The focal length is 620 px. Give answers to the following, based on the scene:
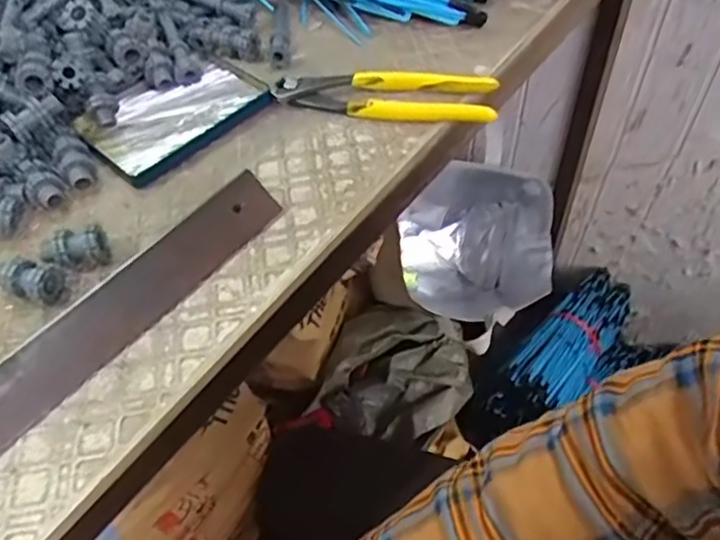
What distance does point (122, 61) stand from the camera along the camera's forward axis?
0.474m

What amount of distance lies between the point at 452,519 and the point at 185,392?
15.7 cm

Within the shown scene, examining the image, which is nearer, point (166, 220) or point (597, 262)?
point (166, 220)

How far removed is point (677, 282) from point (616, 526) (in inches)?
32.39

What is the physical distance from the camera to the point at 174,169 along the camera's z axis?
442 mm

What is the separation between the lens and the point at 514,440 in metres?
0.340

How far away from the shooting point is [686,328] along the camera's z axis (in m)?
1.071

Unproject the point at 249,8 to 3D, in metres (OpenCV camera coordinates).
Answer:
(-0.095, -0.223, 0.531)

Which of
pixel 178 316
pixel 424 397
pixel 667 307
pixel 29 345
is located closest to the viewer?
pixel 29 345

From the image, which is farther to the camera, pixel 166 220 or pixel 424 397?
pixel 424 397

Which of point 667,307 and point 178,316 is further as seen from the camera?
point 667,307

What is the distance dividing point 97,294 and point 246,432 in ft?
1.969

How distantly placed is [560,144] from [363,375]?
0.486 m

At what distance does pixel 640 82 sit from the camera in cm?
83.1

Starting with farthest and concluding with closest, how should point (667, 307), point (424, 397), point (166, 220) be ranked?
point (667, 307)
point (424, 397)
point (166, 220)

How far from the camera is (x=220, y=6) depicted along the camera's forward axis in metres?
0.540

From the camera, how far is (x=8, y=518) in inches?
11.64

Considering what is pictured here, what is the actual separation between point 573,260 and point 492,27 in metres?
0.684

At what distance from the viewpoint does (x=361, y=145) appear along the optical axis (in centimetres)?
44.5

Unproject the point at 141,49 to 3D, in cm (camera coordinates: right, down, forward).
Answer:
(-16.9, -17.0, 48.0)

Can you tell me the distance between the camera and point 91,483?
0.305 m

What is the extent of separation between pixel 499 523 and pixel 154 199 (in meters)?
0.297

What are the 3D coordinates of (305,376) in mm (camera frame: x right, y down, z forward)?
(-86, 167, 972)
